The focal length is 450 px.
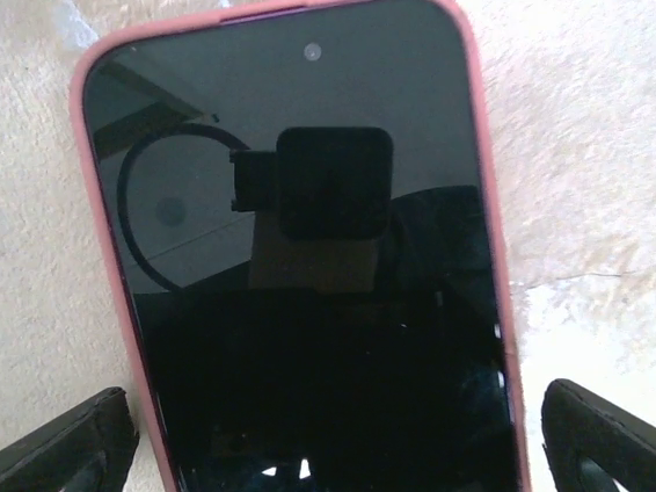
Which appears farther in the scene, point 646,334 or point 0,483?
point 646,334

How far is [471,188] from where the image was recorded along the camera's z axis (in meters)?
0.09

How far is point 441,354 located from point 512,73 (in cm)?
6.0

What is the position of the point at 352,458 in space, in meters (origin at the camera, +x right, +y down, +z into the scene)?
(0.005, 0.043, 0.090)

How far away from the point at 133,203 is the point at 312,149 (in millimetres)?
34

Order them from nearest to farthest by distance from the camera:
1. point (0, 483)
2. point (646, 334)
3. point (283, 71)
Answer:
point (0, 483)
point (283, 71)
point (646, 334)

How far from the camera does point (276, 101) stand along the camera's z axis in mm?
82

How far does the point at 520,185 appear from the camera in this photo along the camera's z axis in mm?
96

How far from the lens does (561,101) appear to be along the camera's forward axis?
0.310 feet

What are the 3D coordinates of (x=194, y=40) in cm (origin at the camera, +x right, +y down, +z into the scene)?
(-2.4, -3.6, 7.9)

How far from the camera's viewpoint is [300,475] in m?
0.09

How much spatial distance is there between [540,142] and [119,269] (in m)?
0.09

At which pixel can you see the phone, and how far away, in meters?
[322, 299], 0.087 meters

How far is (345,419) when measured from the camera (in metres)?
0.09

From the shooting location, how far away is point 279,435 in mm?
90

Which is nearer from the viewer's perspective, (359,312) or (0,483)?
(0,483)

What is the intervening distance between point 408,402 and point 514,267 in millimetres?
37

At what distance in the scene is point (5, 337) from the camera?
3.72 inches
